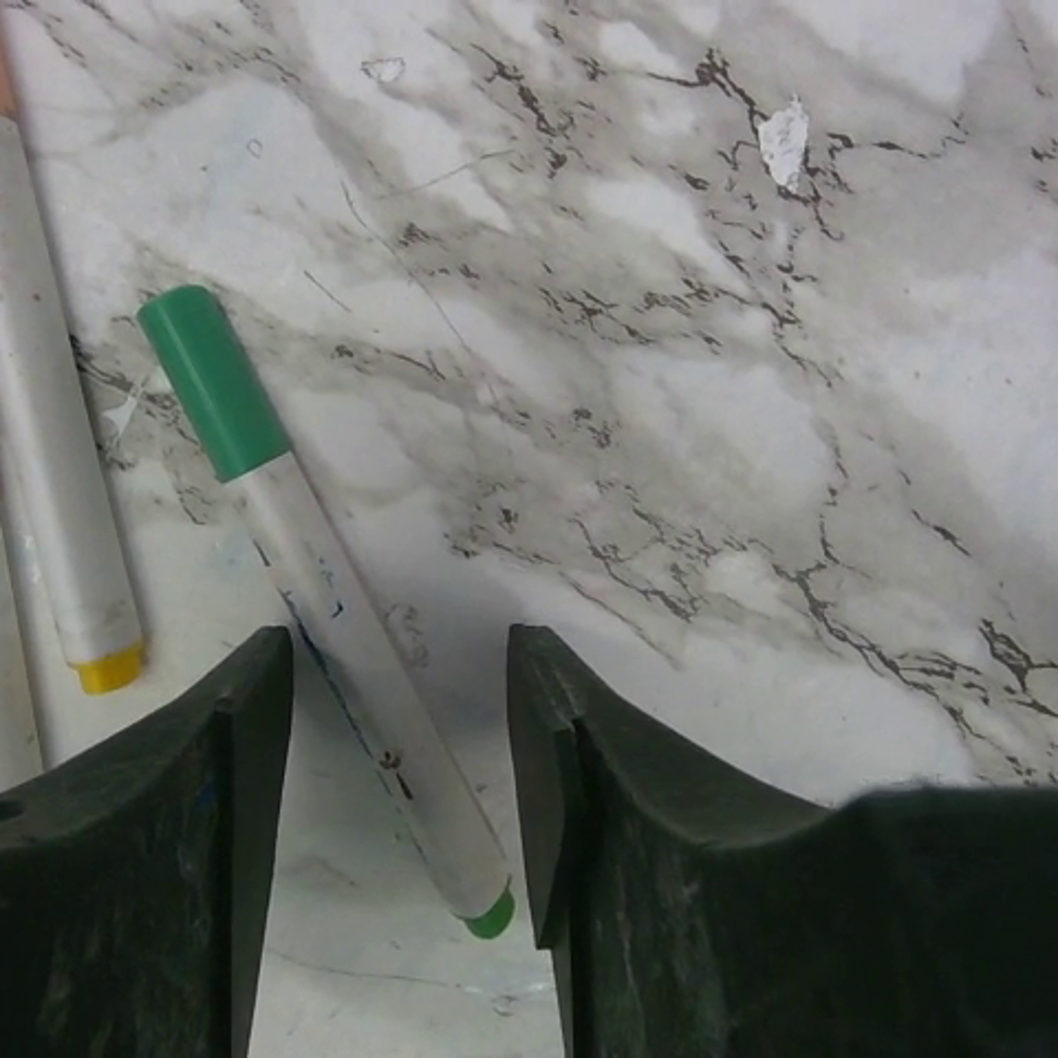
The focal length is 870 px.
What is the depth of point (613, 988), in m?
0.065
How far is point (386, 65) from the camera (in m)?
0.137
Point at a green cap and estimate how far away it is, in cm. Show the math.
Position in the image: (214, 380)
Edge pixels: (168, 289), (258, 466)
Span in pixels = sqrt((258 - 168)^2 + (466 - 289)^2) = 199 px
Actual span: about 3.1 cm
Distance from the camera = focal length * actual span / span in pixels = 870 * 3.1 / 199 = 13.6 cm
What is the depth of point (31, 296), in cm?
13.4
